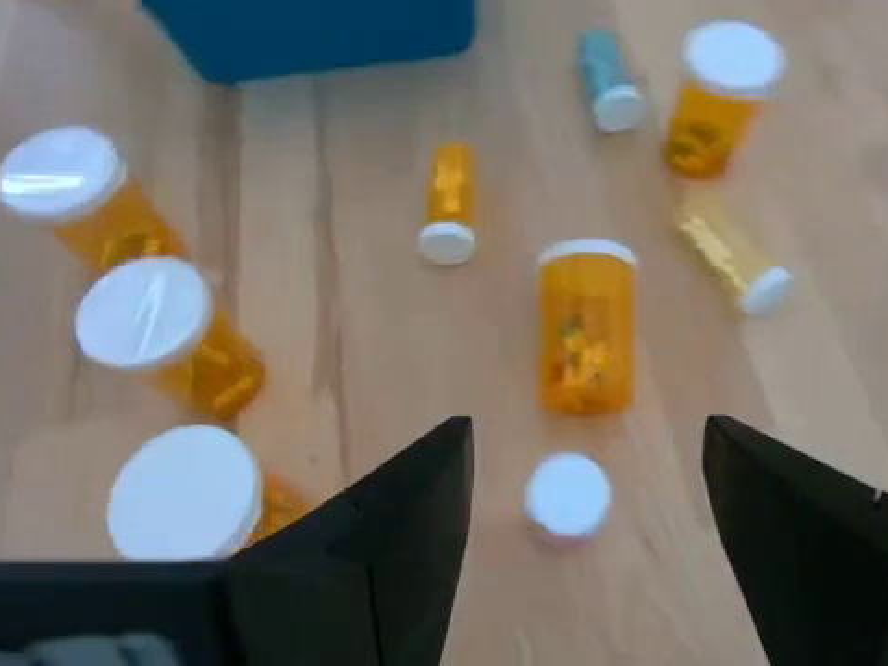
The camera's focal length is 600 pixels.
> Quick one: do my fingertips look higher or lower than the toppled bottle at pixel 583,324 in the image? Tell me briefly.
The fingertips are lower in the image.
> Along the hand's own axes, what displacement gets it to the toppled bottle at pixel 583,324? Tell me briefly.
You'd move 1.2 cm right, 2.8 cm down and 14.4 cm forward.
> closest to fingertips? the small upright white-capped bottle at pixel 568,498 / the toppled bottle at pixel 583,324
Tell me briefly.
My pick is the small upright white-capped bottle.
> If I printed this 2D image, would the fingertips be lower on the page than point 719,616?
No.
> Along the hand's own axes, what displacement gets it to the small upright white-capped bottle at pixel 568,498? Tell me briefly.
Go 0.2 cm right, 5.9 cm down and 6.5 cm forward.
